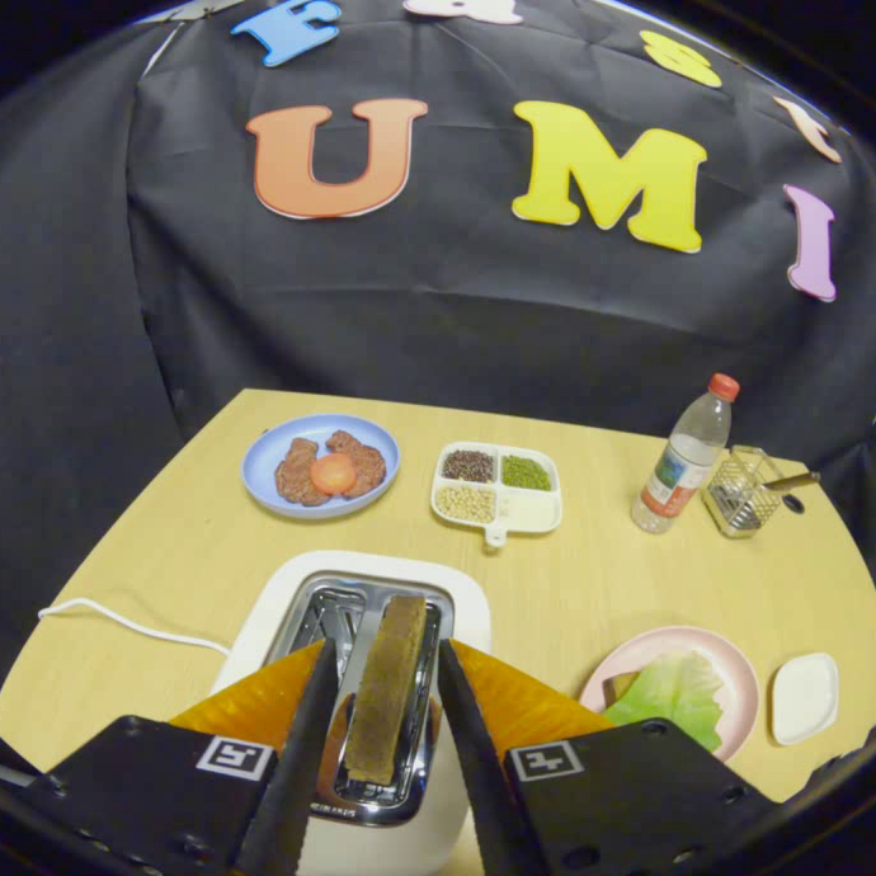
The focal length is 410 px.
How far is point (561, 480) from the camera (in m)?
0.530
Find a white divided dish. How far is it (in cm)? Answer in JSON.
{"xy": [524, 505], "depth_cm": 46.8}
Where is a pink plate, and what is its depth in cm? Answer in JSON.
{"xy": [643, 649], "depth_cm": 29.8}
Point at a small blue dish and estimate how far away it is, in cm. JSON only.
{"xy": [315, 427], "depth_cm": 57.2}
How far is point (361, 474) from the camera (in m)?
0.494
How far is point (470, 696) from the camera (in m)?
0.097
